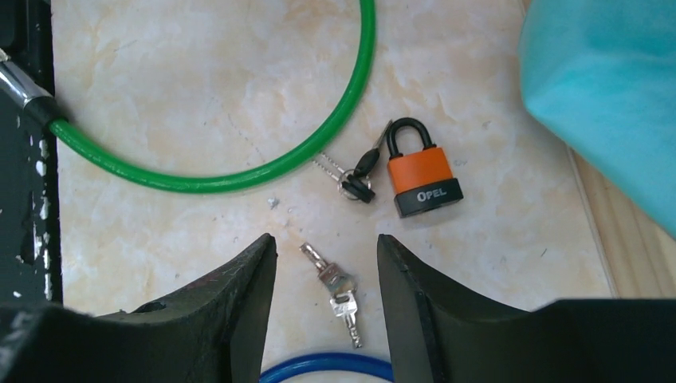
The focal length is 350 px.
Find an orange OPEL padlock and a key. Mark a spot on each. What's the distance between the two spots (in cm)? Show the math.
Orange OPEL padlock: at (426, 185), depth ~ 23.9 cm
Key: at (343, 302), depth ~ 24.8 cm
Gap in the image plane ~ 10.2 cm
Depth gap = 24.8 - 23.9 = 0.9 cm
Straight-line distance = sqrt(gap in the image plane**2 + depth gap**2) = sqrt(10.2**2 + 0.9**2) = 10.2 cm
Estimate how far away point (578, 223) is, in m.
0.26
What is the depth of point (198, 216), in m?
0.26
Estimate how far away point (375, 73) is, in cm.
27.6
